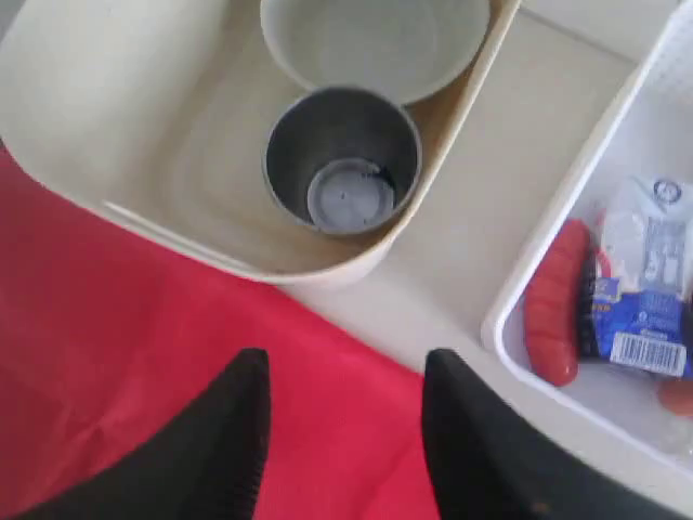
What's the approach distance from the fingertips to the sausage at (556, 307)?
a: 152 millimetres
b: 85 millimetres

a: 152 millimetres

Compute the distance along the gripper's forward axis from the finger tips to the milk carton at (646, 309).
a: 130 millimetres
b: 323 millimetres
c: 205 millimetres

a: 130 millimetres

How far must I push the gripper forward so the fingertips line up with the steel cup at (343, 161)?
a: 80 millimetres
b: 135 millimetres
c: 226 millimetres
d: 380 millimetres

c: 226 millimetres

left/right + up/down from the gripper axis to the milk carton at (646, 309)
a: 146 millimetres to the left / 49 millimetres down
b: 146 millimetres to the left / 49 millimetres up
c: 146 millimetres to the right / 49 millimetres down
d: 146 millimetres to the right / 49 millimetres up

c: 146 millimetres to the right / 49 millimetres down

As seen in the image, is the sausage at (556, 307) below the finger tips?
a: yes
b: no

b: no

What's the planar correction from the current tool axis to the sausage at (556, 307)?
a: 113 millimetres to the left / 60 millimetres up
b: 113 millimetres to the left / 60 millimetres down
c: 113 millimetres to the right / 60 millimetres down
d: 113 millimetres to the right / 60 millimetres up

c: 113 millimetres to the right / 60 millimetres down

